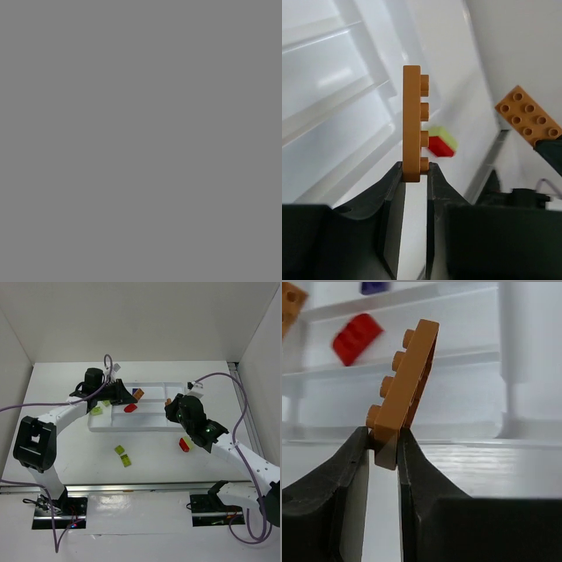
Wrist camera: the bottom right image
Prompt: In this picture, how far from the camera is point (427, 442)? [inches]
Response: Relative to the camera, point (427, 442) sits at a depth of 14.0 in.

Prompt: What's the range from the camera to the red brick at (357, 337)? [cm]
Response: The red brick at (357, 337) appears at a camera distance of 39.2 cm.

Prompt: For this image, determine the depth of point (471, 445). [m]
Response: From where the picture was taken, point (471, 445) is about 0.343 m away.

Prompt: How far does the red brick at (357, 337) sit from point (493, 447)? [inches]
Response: A string stretched from point (493, 447) to the red brick at (357, 337) would measure 7.7 in.

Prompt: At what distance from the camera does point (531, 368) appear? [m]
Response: Point (531, 368) sits 0.327 m from the camera.

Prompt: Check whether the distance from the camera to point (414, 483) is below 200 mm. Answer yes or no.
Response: yes

